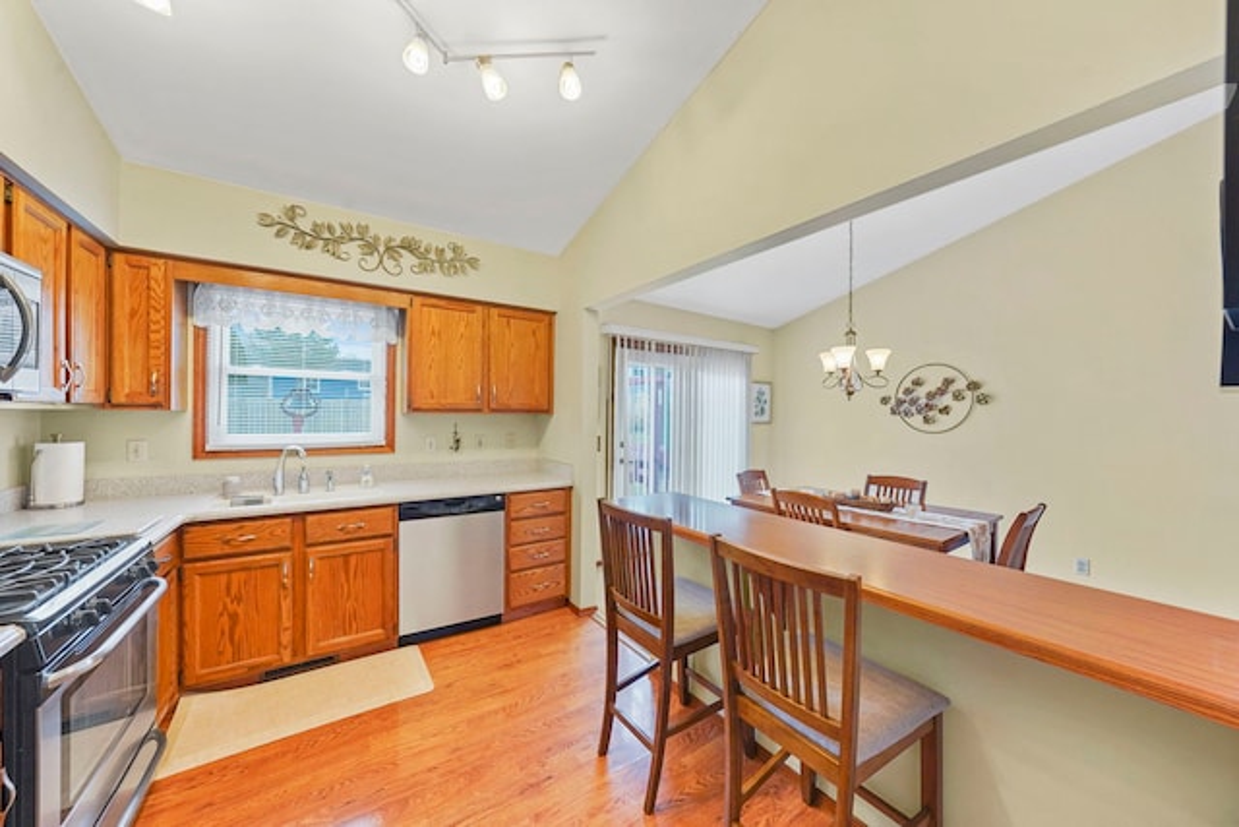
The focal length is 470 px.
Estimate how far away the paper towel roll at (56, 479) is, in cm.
213.7
